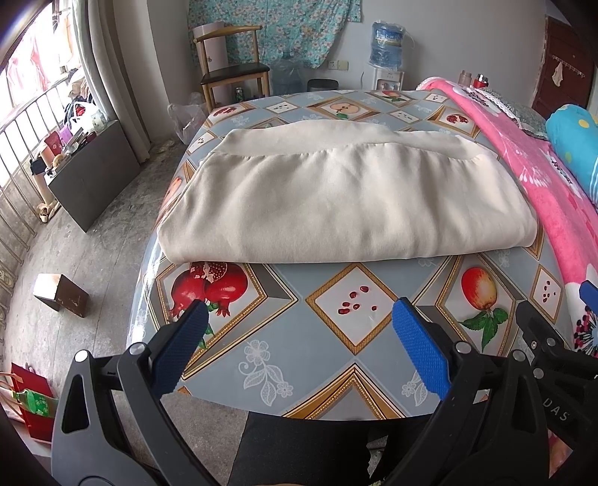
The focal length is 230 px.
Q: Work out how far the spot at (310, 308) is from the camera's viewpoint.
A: Looks like 197 mm.
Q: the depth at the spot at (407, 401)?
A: I'd say 140 mm.
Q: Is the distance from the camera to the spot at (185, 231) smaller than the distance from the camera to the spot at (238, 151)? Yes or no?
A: Yes.
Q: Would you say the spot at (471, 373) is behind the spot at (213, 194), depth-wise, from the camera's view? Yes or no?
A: No.
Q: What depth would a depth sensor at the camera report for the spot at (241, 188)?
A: Estimated at 246 mm.
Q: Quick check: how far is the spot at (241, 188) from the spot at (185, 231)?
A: The distance is about 79 mm.
